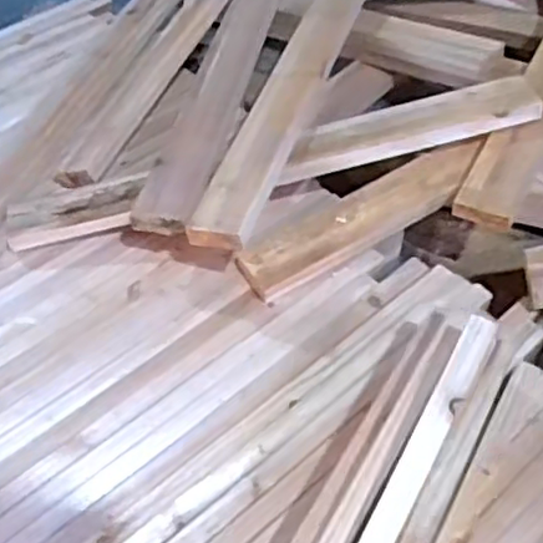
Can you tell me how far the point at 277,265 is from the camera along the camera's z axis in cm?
68.3

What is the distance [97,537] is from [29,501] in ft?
0.203

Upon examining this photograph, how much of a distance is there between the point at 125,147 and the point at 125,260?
0.155m

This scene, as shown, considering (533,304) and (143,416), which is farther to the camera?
(533,304)

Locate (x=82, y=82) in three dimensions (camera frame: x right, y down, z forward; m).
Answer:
(-0.207, -0.207, 0.838)

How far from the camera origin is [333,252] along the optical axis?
2.293 ft

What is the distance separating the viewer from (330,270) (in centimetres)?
70.0

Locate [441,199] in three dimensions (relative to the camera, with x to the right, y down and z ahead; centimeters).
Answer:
(15.4, -6.5, 71.1)

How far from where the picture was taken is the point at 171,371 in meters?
0.640

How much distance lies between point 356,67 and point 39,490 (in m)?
0.578

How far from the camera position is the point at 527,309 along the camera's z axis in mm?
686

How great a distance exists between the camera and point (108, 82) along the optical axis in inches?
33.26

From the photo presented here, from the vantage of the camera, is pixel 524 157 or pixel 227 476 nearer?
pixel 227 476

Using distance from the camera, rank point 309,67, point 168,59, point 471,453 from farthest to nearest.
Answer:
point 168,59 > point 309,67 > point 471,453

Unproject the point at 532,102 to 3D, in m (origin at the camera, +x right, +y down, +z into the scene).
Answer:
(0.238, -0.154, 0.718)

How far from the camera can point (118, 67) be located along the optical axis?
33.80 inches

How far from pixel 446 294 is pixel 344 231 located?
0.106 m

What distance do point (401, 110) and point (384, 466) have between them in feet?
1.276

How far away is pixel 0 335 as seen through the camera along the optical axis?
2.171 feet

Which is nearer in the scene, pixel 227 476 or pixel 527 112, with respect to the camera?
pixel 227 476

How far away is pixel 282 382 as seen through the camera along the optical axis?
634 mm

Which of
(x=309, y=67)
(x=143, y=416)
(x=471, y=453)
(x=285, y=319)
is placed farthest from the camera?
(x=309, y=67)

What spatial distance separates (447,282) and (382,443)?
0.217m
